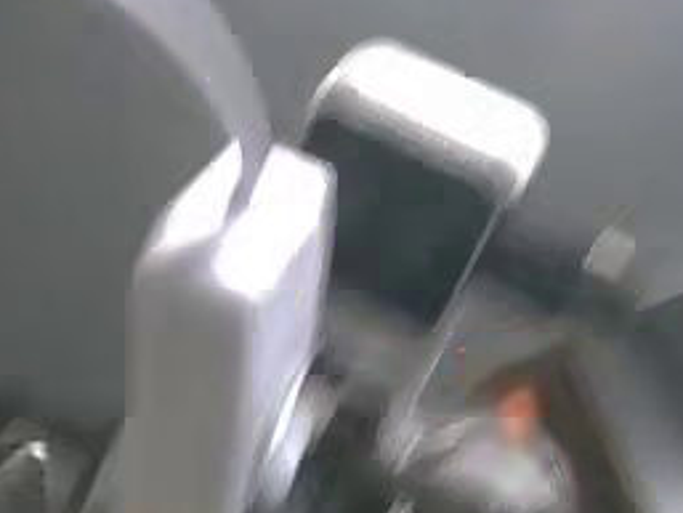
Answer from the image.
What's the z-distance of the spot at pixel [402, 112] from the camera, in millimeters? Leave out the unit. 201
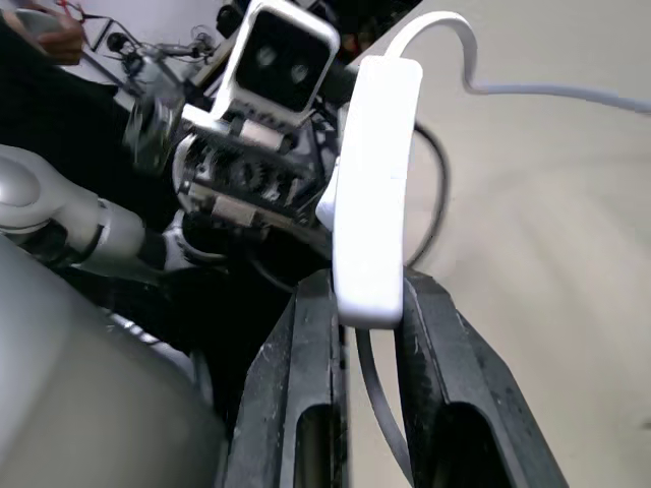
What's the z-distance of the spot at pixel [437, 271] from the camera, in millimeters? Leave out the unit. 260
